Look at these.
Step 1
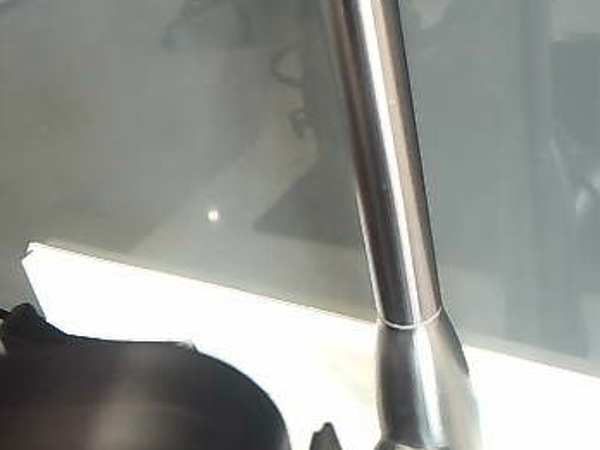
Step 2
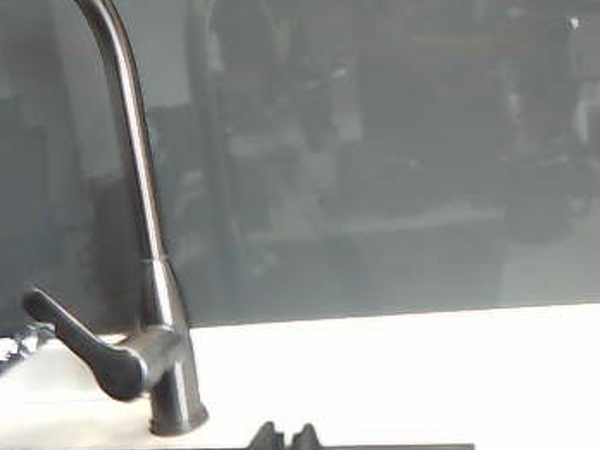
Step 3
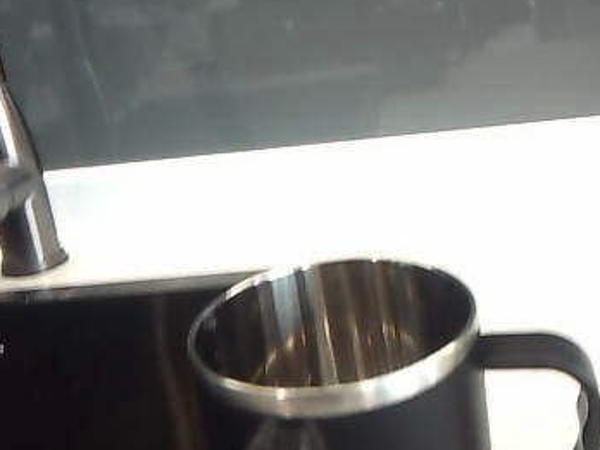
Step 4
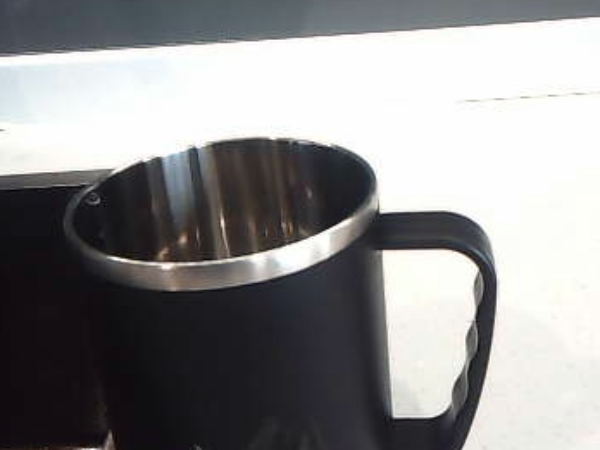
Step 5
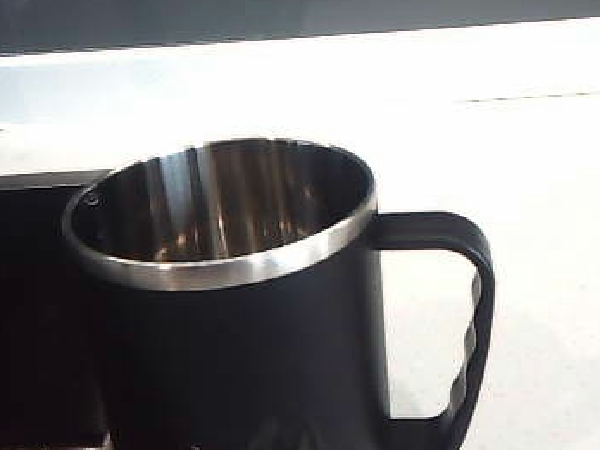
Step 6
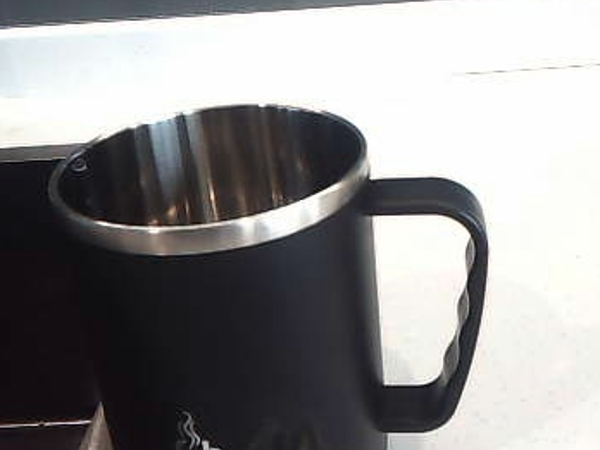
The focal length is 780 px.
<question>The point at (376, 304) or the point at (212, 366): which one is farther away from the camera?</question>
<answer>point at (376, 304)</answer>
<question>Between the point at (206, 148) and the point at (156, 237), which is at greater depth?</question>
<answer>point at (206, 148)</answer>
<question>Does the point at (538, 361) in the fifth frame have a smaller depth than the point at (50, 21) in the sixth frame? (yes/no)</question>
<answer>yes</answer>
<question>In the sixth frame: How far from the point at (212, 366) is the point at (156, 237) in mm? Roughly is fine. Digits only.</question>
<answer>38</answer>
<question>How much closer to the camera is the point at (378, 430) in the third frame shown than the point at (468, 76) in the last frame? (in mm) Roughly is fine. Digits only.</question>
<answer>395</answer>
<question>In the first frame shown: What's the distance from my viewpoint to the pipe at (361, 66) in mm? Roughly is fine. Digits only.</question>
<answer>240</answer>
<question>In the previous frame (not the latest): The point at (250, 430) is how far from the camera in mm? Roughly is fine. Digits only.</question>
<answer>207</answer>
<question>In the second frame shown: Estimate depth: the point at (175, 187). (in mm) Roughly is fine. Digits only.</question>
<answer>717</answer>
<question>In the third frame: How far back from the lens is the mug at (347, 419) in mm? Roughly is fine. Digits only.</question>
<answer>198</answer>
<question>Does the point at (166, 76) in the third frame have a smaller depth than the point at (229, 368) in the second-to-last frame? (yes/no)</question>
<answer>no</answer>
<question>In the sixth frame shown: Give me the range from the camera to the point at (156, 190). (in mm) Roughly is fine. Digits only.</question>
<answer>250</answer>
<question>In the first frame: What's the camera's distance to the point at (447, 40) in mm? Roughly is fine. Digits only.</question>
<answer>294</answer>
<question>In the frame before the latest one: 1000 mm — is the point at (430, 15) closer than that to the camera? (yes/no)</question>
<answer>yes</answer>
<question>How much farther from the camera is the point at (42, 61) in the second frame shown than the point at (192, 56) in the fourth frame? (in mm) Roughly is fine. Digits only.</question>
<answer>122</answer>
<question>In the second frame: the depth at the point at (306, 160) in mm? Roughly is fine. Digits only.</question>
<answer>675</answer>
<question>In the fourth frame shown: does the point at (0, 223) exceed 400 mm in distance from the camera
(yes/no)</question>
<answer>yes</answer>
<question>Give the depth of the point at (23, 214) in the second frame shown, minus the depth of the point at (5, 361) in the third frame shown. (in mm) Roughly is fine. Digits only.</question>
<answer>221</answer>
